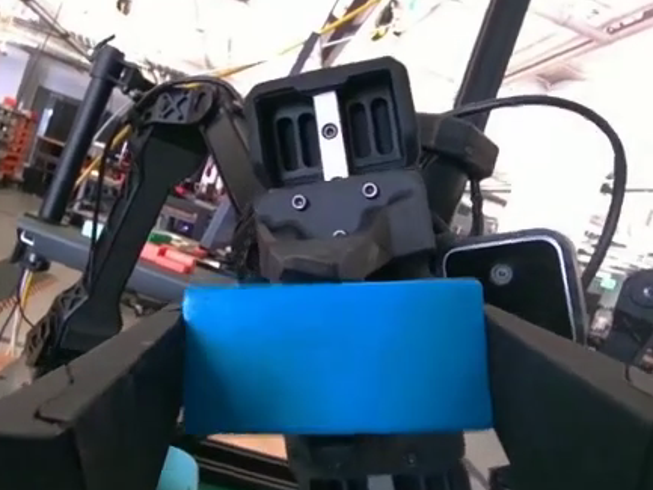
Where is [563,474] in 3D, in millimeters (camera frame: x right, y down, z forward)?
(37, 36, 80)

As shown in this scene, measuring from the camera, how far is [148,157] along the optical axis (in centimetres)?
46.0

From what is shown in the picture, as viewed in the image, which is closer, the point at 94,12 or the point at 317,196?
the point at 317,196

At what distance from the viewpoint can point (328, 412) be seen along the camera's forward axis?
0.096 metres

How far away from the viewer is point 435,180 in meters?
0.251

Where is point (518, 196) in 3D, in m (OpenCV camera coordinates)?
(1.545, -0.394, 4.097)

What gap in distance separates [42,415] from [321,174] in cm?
12.9

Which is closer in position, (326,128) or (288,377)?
(288,377)

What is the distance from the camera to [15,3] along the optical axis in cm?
439.4

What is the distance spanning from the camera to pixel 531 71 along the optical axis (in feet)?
11.617

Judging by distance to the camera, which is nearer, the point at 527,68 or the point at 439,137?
the point at 439,137

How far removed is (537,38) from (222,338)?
146.38 inches

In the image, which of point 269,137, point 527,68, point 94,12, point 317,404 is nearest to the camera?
point 317,404

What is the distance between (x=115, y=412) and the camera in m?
0.068

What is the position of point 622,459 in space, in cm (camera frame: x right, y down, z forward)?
(3.9, 2.8, 6.8)

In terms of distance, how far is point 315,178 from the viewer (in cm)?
17.4

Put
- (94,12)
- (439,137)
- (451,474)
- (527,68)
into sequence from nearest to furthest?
(451,474) → (439,137) → (527,68) → (94,12)

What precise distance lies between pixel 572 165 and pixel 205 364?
402.6 centimetres

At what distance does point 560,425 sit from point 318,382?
0.042 meters

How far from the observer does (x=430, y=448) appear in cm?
15.5

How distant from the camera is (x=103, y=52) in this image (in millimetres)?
961

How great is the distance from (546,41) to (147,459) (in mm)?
3737

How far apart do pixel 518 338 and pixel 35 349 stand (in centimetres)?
58.9
